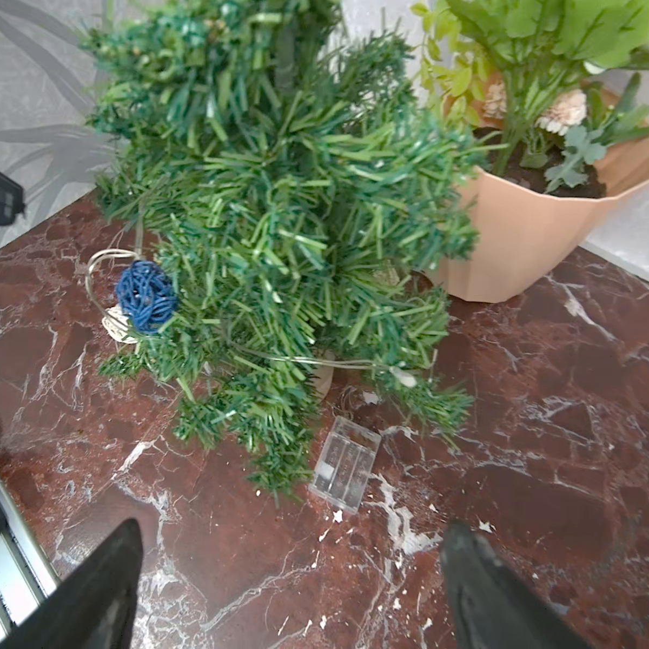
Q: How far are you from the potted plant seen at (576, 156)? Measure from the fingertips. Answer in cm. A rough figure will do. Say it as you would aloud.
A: Forty-four centimetres.
